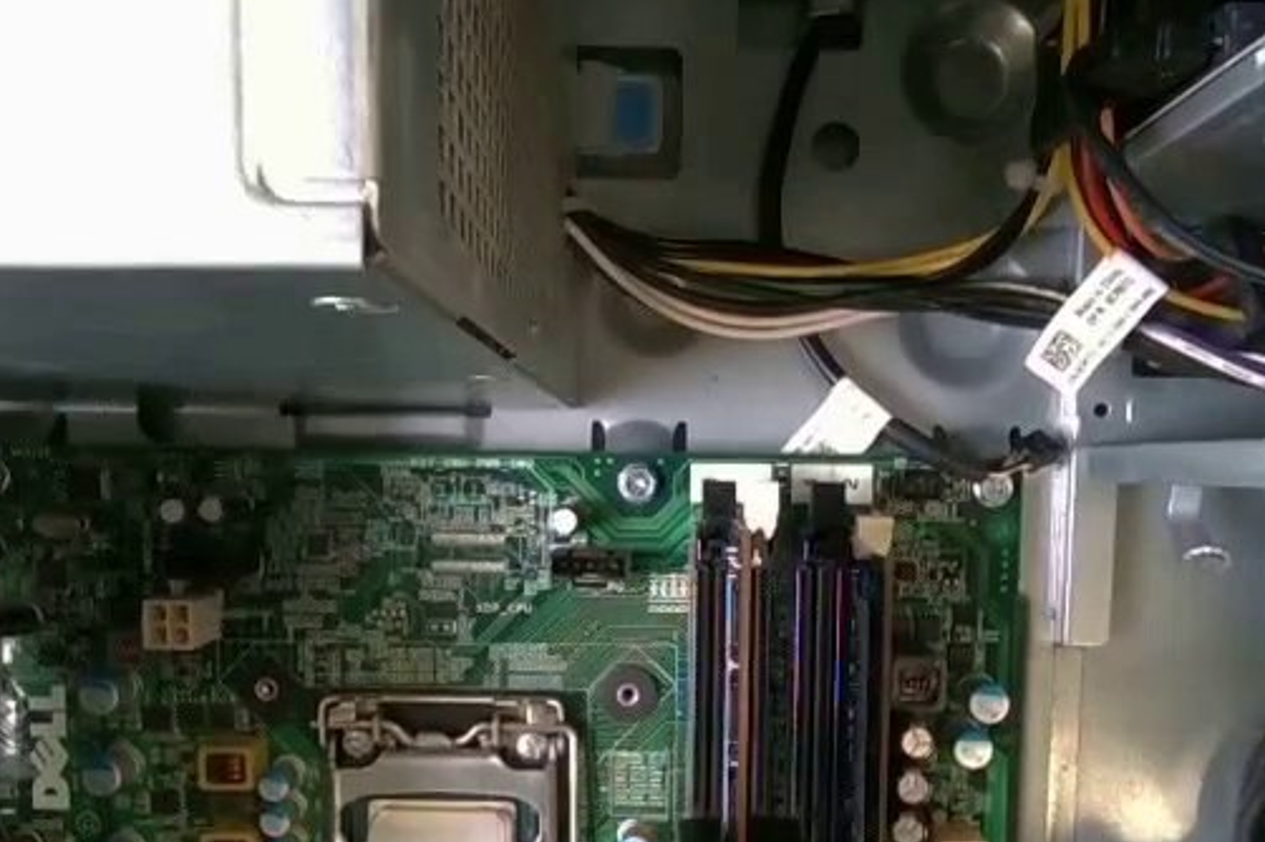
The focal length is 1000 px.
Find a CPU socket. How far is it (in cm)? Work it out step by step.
Pixel: (452, 785)
Edges: (333, 840), (577, 823)
Size in pixels = sqrt((577 - 333)^2 + (840 - 823)^2) = 245 px
Physical size: about 5.0 cm
Distance = focal length * physical size / size in pixels = 1000 * 5.0 / 245 = 20.4 cm
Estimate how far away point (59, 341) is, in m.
0.100
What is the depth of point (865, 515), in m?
0.190
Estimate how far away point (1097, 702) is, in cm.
22.4
